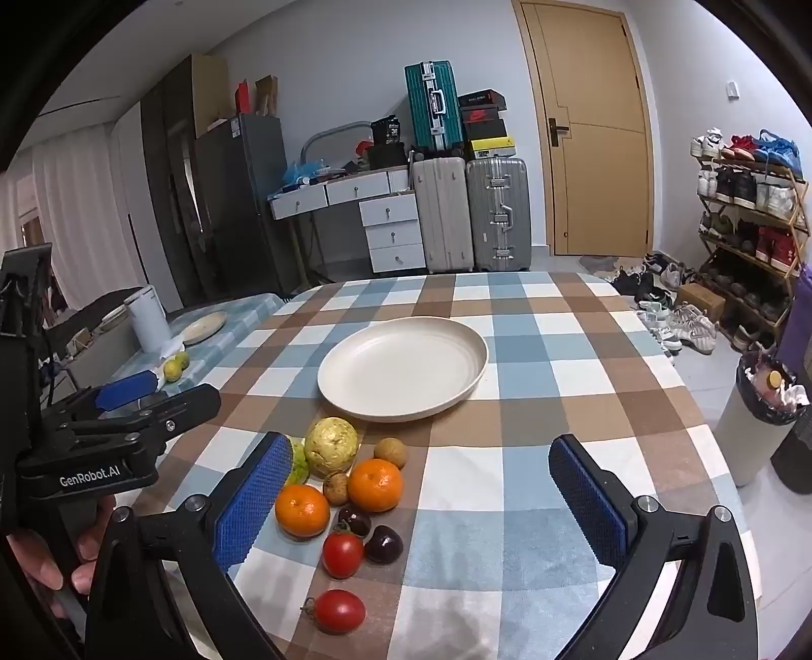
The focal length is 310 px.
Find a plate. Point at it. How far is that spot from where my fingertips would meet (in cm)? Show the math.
Where the fingertips would meet: pixel (423, 437), depth ~ 12.9 cm
Plate: pixel (401, 369), depth ~ 38.5 cm
Forward = object depth - fingertip depth = 38.5 - 12.9 = 25.6 cm
Right of the fingertips ~ -2.5 cm
Down from the fingertips ~ -1.4 cm
Straight-line distance = sqrt(forward**2 + right**2 + down**2) = sqrt(25.6**2 + (-2.5)**2 + (-1.4)**2) = 25.8 cm
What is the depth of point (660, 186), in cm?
177.0
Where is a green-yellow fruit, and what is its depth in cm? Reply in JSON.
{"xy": [331, 443], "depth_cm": 24.7}
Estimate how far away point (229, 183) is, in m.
1.762
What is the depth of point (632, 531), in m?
0.054
